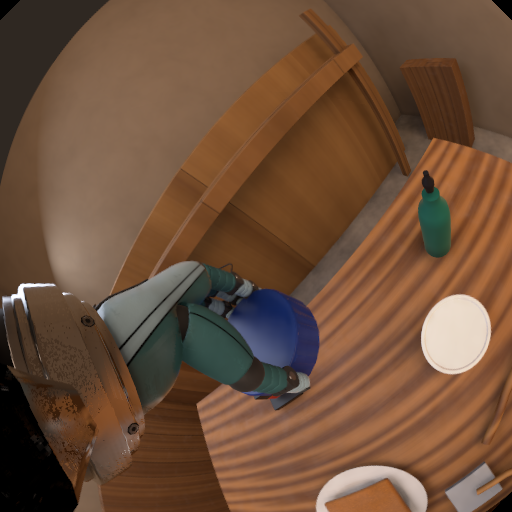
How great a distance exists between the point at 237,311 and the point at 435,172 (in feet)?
2.054

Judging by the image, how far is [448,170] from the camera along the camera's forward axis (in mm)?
365

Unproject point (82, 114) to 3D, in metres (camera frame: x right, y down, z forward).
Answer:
(-1.080, -0.881, 0.768)

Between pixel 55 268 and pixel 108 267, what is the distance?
1.713ft

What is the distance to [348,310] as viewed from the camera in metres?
0.461

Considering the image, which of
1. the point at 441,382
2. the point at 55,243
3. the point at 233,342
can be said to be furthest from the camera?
the point at 55,243

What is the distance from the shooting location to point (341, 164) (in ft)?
4.035

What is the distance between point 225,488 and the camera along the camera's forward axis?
0.376m

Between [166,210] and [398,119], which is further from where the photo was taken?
[398,119]

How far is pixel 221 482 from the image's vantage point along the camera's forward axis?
0.400 m

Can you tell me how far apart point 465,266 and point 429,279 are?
0.302 feet

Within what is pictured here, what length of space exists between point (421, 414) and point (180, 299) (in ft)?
1.522

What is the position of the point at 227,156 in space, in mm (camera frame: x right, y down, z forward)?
(-146, -511, 989)

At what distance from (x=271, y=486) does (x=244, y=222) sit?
3.998 feet

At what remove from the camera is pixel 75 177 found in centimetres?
94.8

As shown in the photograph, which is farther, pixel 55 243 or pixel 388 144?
pixel 388 144

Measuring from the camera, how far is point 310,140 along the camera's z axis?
1082 mm

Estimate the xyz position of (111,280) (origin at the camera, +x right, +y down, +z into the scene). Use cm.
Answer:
(-115.5, 19.6, 139.5)

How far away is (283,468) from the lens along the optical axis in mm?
335

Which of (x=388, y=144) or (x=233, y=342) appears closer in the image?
(x=233, y=342)

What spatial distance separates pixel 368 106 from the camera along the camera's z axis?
1.055m

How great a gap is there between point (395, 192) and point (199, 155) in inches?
54.96

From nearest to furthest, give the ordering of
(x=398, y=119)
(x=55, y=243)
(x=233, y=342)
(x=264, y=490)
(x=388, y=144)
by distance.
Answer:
(x=233, y=342) → (x=264, y=490) → (x=55, y=243) → (x=388, y=144) → (x=398, y=119)
